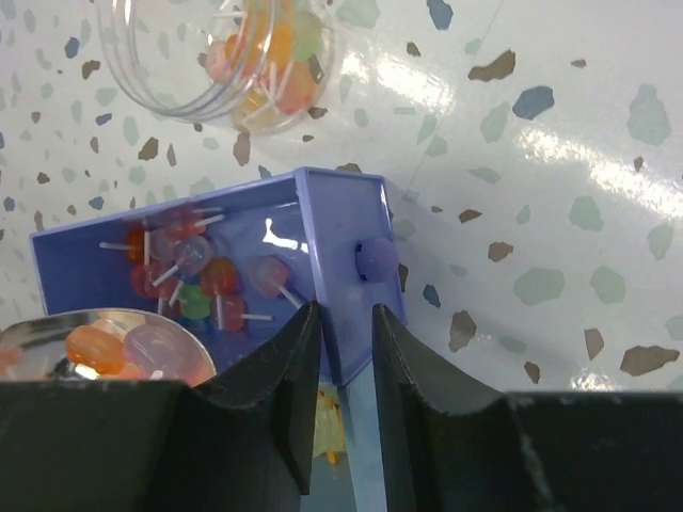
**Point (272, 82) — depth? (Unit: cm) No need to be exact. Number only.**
19

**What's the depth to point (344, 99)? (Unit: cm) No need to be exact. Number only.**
21

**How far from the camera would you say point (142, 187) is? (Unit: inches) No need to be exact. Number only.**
11

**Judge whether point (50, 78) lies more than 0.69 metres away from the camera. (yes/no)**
No

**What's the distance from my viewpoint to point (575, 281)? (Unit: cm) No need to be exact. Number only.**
17

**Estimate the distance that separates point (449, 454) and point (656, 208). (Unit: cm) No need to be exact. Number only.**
16

